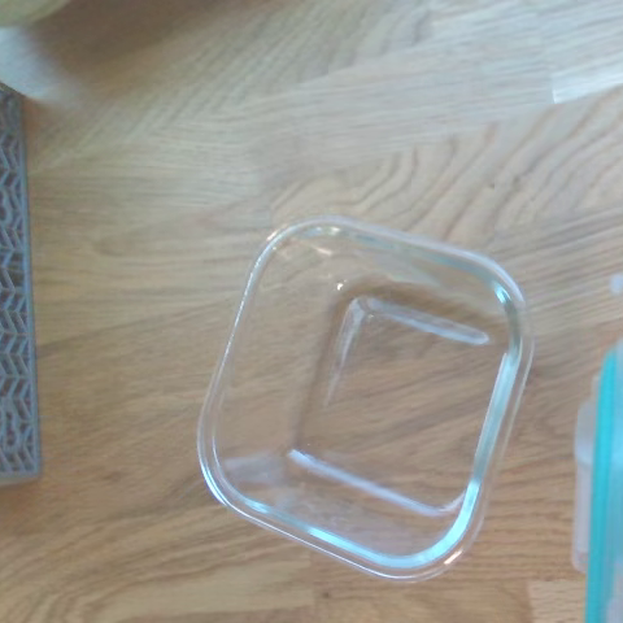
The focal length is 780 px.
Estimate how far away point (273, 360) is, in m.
0.39
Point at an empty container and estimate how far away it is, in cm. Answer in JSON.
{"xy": [366, 396], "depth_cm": 36.5}
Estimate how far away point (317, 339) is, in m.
0.38
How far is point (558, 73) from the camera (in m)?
0.35
